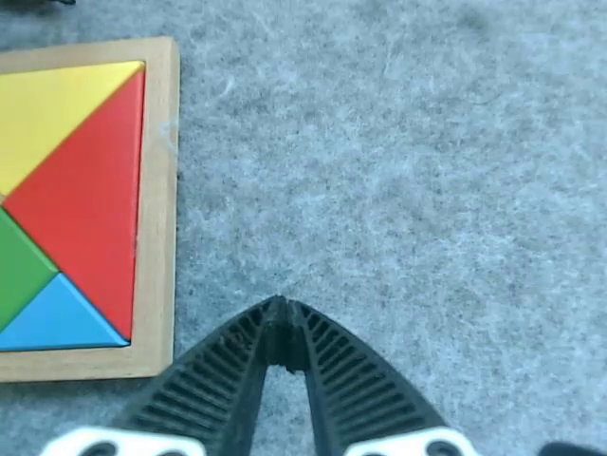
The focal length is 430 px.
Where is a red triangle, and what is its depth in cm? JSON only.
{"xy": [74, 204], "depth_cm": 14.1}
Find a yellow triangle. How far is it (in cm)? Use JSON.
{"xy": [45, 104], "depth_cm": 15.0}
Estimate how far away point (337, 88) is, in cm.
15.4
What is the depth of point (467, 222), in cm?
14.0
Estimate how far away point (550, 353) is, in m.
0.129
